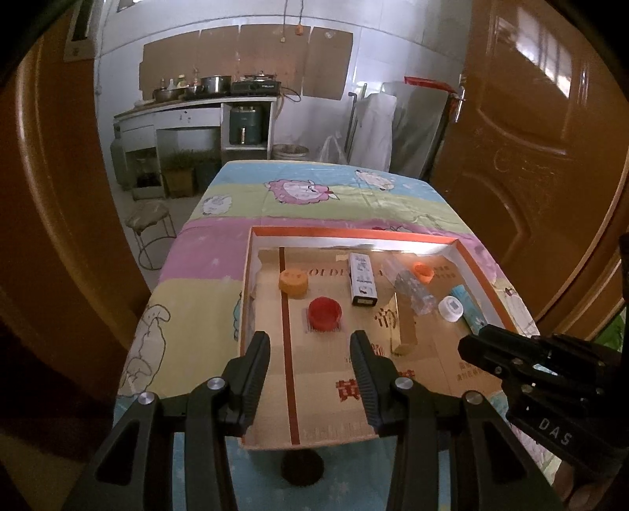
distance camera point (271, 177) About 45.6 centimeters from the camera.
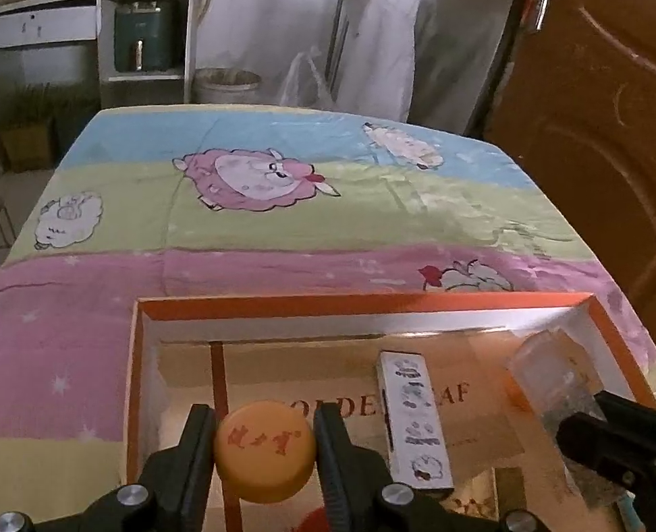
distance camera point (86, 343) About 18.2 centimeters from the camera.
